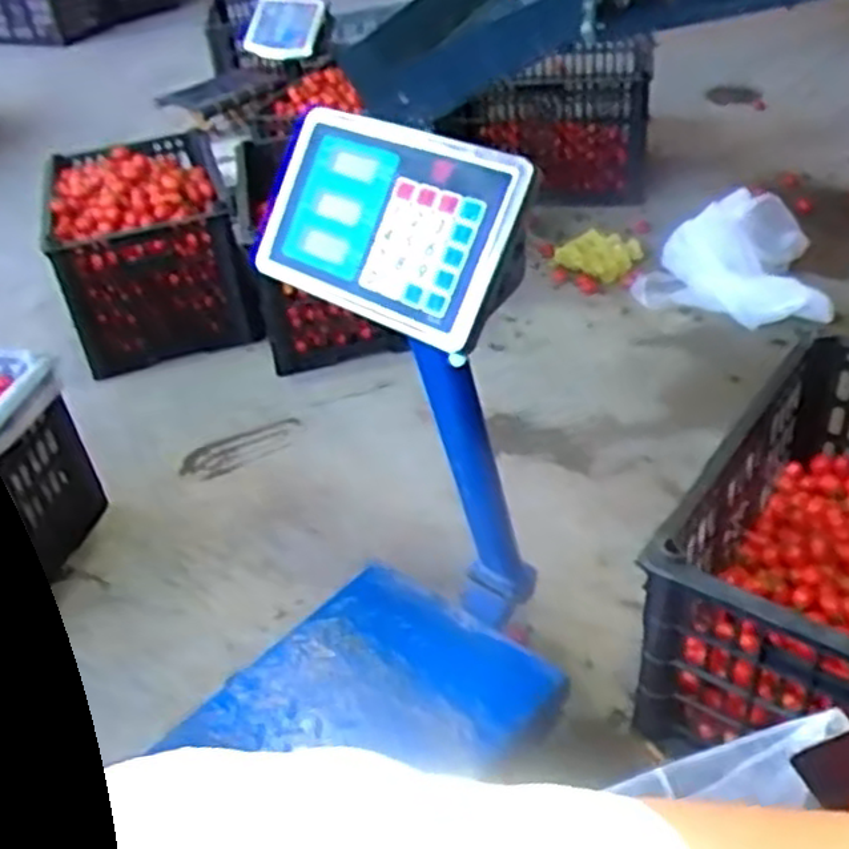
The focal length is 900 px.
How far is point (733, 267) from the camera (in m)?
1.66
